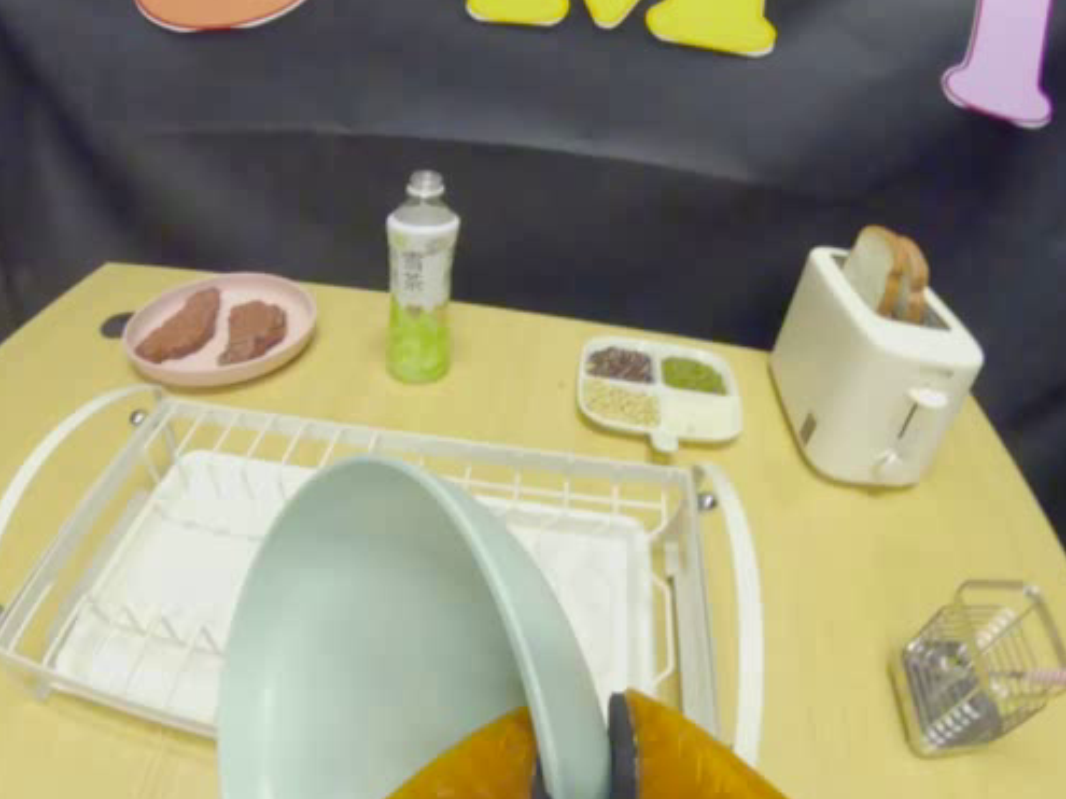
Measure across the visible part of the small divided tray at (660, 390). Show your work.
True size ≈ 16.1 cm
Opposite edges: (578, 385), (742, 406)
Size in the image = √((742 - 578)² + (406 - 385)²) = 165 px
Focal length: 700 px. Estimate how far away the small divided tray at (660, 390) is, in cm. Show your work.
Distance = focal length · true size / size in the image = 700 · 16.1 / 165 = 68.3 cm
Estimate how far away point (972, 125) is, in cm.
67.6
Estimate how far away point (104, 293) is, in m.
0.710
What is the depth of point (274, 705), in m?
0.221
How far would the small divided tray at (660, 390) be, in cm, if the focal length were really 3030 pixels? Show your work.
Distance = focal length · true size / size in the image = 3030 · 16.1 / 165 = 295.7 cm
